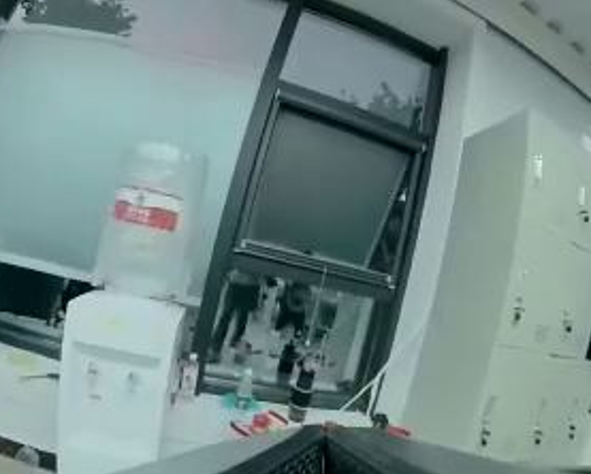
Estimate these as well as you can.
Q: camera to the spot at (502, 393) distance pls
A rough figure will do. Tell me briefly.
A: I'd estimate 0.9 meters.
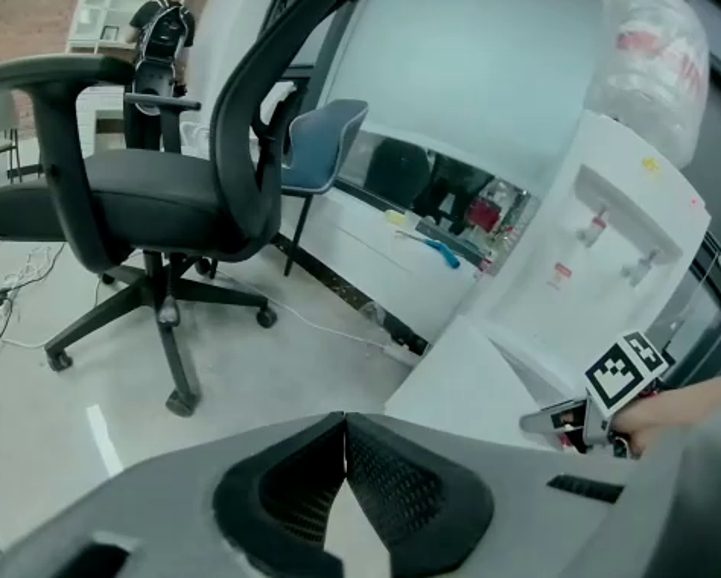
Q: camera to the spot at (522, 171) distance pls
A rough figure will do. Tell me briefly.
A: I'd estimate 0.9 meters.
